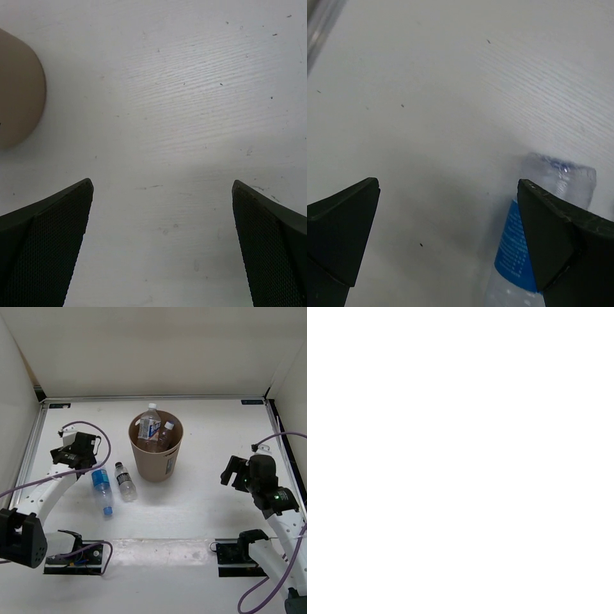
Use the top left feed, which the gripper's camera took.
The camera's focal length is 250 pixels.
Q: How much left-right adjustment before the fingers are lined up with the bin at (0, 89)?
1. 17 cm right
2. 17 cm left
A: 2
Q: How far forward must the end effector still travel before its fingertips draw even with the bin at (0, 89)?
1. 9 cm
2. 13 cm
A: 2
